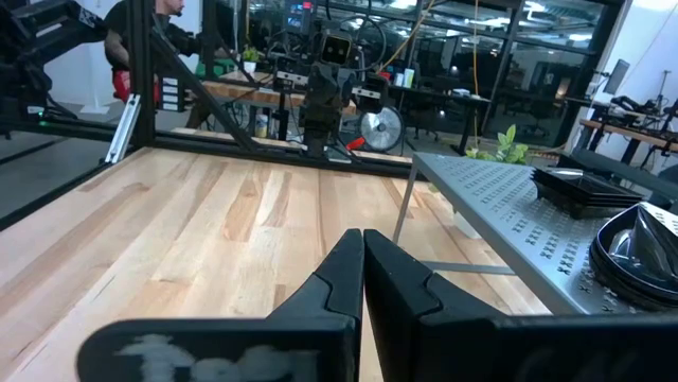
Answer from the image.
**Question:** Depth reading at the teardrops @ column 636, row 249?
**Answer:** Approx. 20.3 centimetres

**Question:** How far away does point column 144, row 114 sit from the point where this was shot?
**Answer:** Approx. 69.3 centimetres

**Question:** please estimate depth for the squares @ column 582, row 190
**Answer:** Approx. 27.4 centimetres

